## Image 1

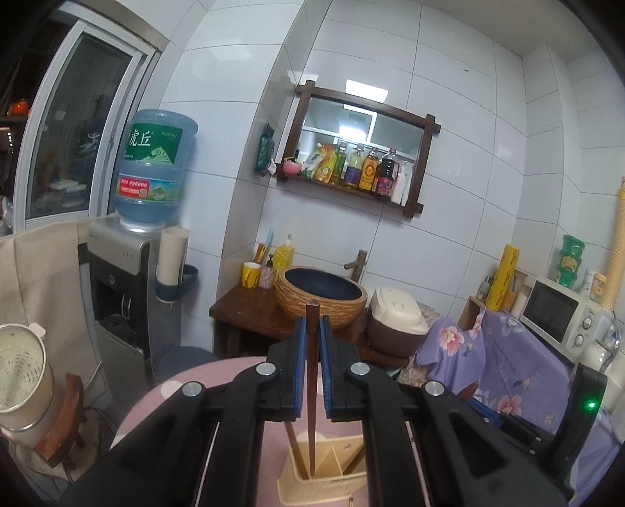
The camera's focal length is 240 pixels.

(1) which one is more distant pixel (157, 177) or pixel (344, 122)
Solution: pixel (344, 122)
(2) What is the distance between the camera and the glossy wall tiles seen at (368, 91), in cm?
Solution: 102.0 centimetres
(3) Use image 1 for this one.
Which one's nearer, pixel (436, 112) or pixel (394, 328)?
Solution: pixel (394, 328)
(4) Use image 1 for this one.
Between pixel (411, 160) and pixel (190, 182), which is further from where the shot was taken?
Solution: pixel (411, 160)
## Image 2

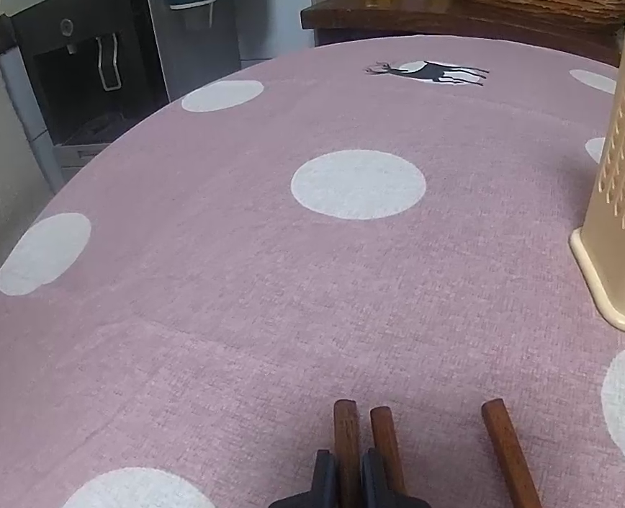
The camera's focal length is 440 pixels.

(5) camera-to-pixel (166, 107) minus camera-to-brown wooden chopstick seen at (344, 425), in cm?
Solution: 23.5 centimetres
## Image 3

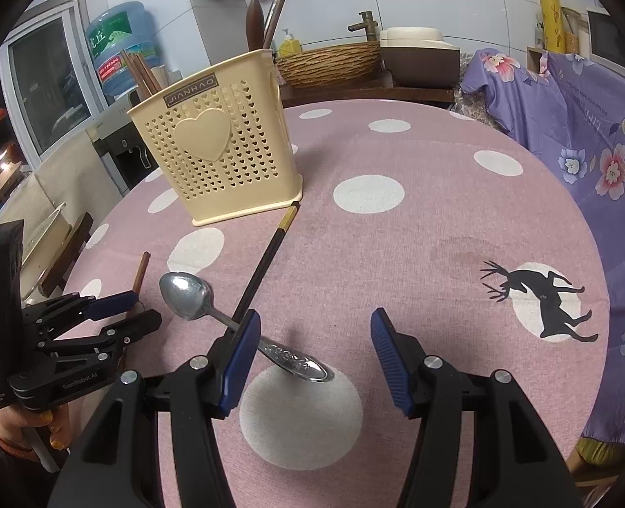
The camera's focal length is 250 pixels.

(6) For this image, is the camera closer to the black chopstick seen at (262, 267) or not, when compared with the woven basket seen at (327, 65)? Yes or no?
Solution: yes
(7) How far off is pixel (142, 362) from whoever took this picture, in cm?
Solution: 16.0 centimetres
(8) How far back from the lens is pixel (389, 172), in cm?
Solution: 26.2 centimetres
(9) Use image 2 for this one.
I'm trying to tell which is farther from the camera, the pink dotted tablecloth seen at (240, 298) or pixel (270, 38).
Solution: pixel (270, 38)
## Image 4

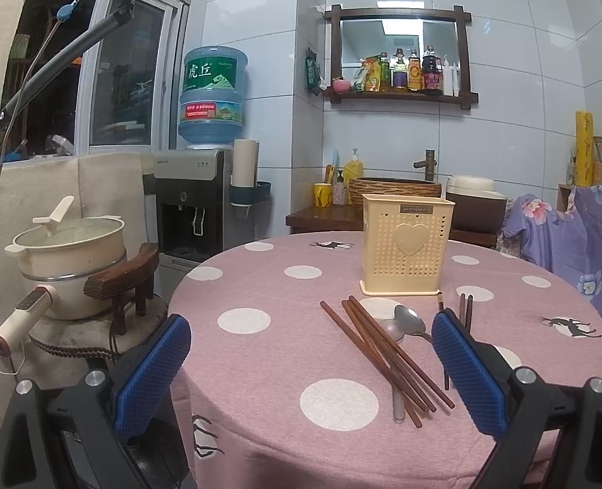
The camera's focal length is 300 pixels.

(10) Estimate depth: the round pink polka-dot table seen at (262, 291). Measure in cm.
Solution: 48.2 centimetres
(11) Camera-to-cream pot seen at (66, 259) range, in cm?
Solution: 43.8 centimetres
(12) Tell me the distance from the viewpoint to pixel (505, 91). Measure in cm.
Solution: 107.9 centimetres
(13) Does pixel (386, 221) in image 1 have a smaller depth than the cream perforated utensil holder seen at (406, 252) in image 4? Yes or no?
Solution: no
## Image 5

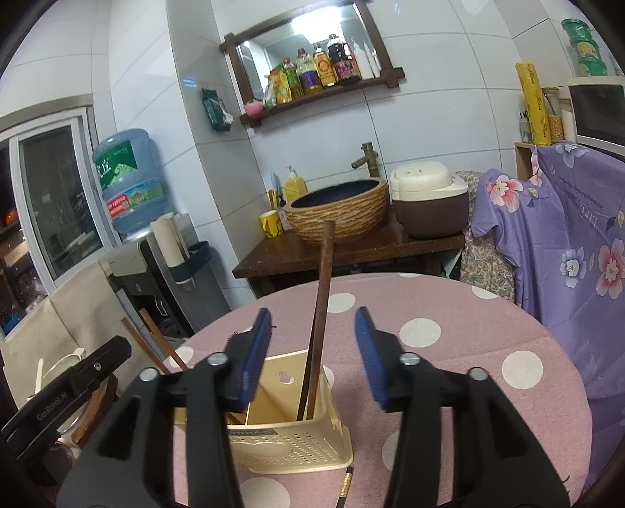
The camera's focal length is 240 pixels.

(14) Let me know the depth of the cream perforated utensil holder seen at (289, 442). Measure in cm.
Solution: 14.8 centimetres
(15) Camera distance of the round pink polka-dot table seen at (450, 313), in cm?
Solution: 36.6 centimetres
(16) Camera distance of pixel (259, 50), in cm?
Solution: 85.7 centimetres
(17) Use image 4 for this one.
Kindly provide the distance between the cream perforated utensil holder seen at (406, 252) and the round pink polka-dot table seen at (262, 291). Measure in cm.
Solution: 23.9 centimetres
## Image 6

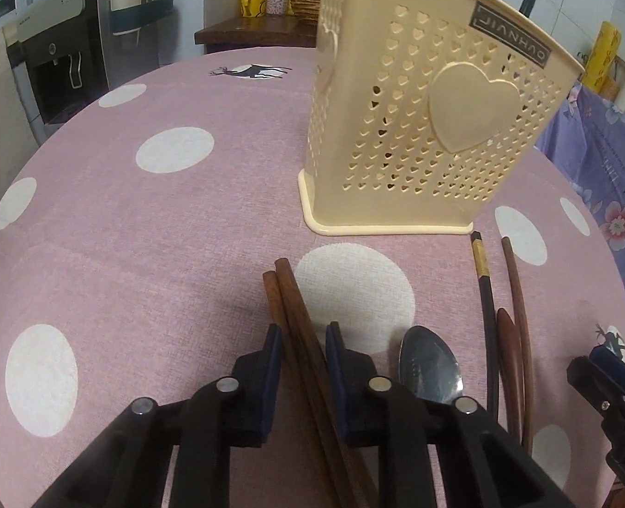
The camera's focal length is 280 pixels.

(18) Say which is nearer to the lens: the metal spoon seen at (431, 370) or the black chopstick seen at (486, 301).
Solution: the metal spoon
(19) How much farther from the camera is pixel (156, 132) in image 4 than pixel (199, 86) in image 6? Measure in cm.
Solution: 80.6 centimetres
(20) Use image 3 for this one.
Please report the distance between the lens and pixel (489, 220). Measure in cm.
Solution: 18.2 centimetres
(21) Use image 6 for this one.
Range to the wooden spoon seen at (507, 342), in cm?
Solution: 13.5 centimetres
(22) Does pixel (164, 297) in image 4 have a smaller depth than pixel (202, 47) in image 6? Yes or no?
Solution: no
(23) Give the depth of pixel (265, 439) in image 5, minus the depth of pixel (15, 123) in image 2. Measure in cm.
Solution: -57.0 centimetres
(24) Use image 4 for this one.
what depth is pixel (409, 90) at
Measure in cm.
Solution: 119.6 centimetres
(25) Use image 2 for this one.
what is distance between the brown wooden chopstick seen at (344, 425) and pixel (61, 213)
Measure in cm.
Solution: 23.4 centimetres
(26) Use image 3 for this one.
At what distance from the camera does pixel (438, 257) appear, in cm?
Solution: 17.1 centimetres
